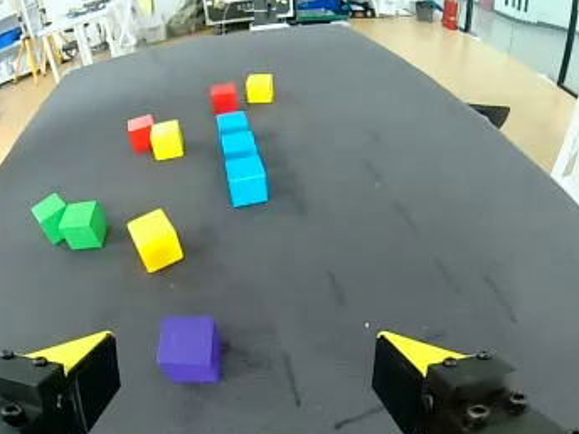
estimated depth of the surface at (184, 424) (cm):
17.0
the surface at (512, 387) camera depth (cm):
6.3
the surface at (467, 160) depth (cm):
35.0
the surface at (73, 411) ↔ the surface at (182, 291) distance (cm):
17.6
